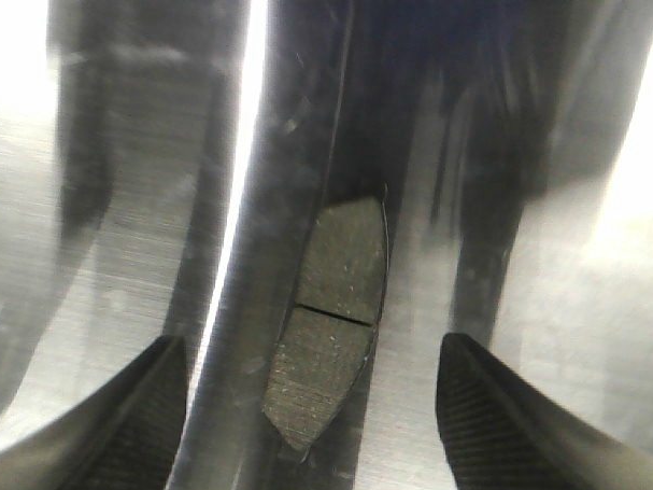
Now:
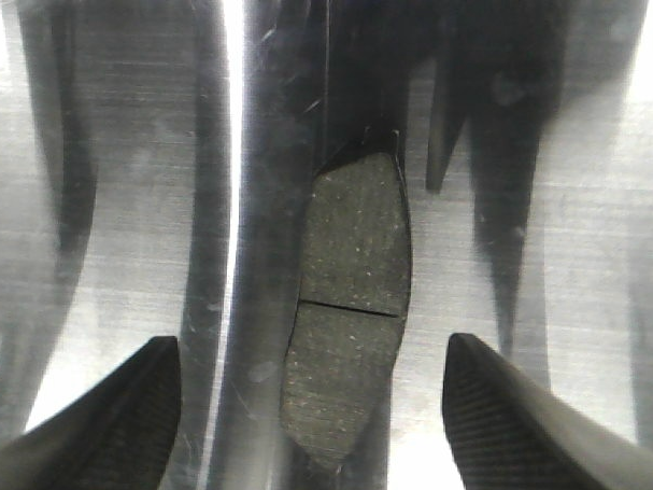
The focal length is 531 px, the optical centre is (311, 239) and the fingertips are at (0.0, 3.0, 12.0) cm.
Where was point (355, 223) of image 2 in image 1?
[346, 247]
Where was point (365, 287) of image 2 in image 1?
[347, 298]
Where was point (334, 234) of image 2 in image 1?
[329, 254]
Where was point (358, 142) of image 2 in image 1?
[355, 189]
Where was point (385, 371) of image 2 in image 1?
[354, 369]
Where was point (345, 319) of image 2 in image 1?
[329, 322]
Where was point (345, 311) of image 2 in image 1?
[329, 316]
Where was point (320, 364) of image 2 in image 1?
[303, 358]
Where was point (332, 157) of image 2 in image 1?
[334, 197]
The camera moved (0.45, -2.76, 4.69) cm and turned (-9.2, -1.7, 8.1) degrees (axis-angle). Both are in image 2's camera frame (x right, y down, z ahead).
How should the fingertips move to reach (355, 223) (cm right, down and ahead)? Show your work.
Same point in image 1: (346, 247)
Lens distortion: small
Corrected for the turn = (346, 247) rotated by (9.2, 1.7, -8.1) degrees = (357, 155)
Disparity in y = 155 − 223 = -68 px
Pixels from centre = 155 − 239 = -84 px
Depth = (focal length × move down − pixels from centre × move ahead) / disparity = (531 × (-2.76) − (-84) × 4.69) / (-68) = (-1465.56 − (-393.96)) / (-68) = -1071.6 / (-68) = 15.8 cm
Right of the camera = (x − centre x) × depth / focal length = (355 − 311) × 15.8 / 531 = 1.3 cm
Down from the camera = (y − centre y) × depth / focal length = (223 − 239) × 15.8 / 531 = -0.5 cm
Offset = (right, down, depth) − fingertips = (1.3, -0.5, 15.8) − (0.0, 3.0, 12.0) = (1.3, -3.5, 3.8) cm
Between the fingers? no
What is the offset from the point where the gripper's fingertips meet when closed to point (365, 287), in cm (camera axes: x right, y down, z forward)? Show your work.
Same point in image 1: (347, 298)
Lens distortion: small
Corrected for the turn = (347, 298) rotated by (9.2, 1.7, -8.1) degrees = (365, 206)
Disparity in y = 206 − 287 = -81 px
Pixels from centre = 206 − 239 = -33 px
Depth = (focal length × move down − pixels from centre × move ahead) / disparity = (531 × (-2.76) − (-33) × 4.69) / (-81) = (-1465.56 − (-154.77)) / (-81) = -1310.79 / (-81) = 16.2 cm
Right of the camera = (x − centre x) × depth / focal length = (365 − 311) × 16.2 / 531 = 1.6 cm
Down from the camera = (y − centre y) × depth / focal length = (287 − 239) × 16.2 / 531 = 1.5 cm
Offset = (right, down, depth) − fingertips = (1.6, 1.5, 16.2) − (0.0, 3.0, 12.0) = (1.6, -1.5, 4.2) cm
Between the fingers? no
